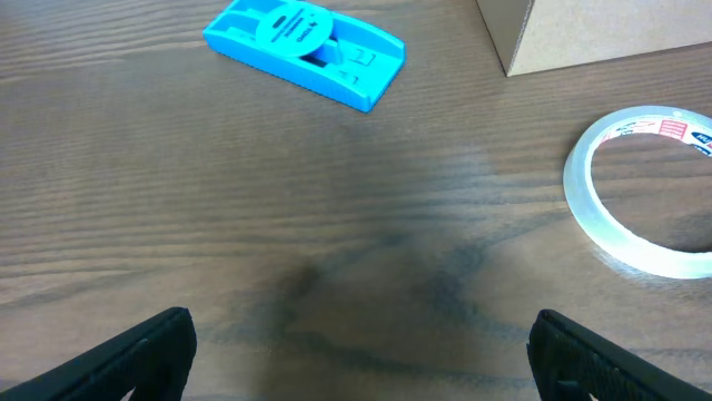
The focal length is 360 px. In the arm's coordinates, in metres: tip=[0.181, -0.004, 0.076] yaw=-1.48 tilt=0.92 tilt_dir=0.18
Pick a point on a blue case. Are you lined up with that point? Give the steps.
Blue case: pixel (295, 39)
Spot straight below the gripper: (378, 352)
Gap right in the picture ≈ -0.049 m
Gap up in the picture ≈ 0.187 m
Picture right, in the arm's axes = (cos(yaw), sin(yaw)) = (cos(-1.48), sin(-1.48)) = (0.091, -0.996)
Picture up, in the arm's axes = (-sin(yaw), cos(yaw)) = (0.996, 0.091)
Move = gap right × picture right + gap up × picture up = -0.049 × (0.091, -0.996) + 0.187 × (0.996, 0.091) = (0.182, 0.066) m
Target = tip + move = (0.181, -0.004) + (0.182, 0.066) = (0.363, 0.062) m
Length of the move = √(0.182² + 0.066²) = 0.194 m
Lined up (within 0.02 m)? 0.194 ≥ 0.02, so no
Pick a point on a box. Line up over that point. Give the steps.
Box: pixel (552, 33)
Spot straight below the gripper: (378, 352)
Gap right in the picture ≈ 0.108 m
Gap up in the picture ≈ 0.171 m
Picture right, in the arm's axes = (cos(yaw), sin(yaw)) = (cos(-1.48), sin(-1.48)) = (0.091, -0.996)
Picture up, in the arm's axes = (-sin(yaw), cos(yaw)) = (0.996, 0.091)
Move = gap right × picture right + gap up × picture up = 0.108 × (0.091, -0.996) + 0.171 × (0.996, 0.091) = (0.180, -0.092) m
Target = tip + move = (0.181, -0.004) + (0.180, -0.092) = (0.361, -0.096) m
Length of the move = √(0.180² + (-0.092)²) = 0.202 m
Already lined up (within 0.02 m)? 0.202 ≥ 0.02, so no
